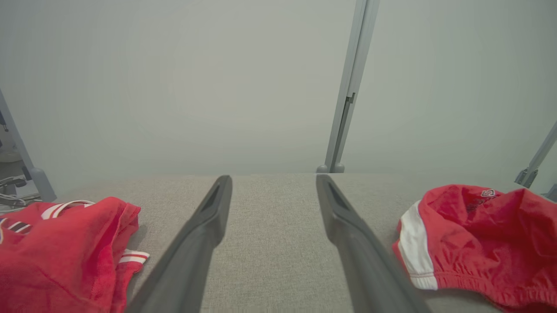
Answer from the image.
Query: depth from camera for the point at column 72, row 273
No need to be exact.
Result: About 6 inches.
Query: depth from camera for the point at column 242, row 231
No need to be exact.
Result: About 12 inches.
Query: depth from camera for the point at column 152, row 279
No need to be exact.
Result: About 2 inches.
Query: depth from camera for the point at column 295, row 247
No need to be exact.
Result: About 11 inches.
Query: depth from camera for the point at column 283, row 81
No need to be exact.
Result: About 25 inches.
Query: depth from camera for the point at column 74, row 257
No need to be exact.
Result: About 6 inches.
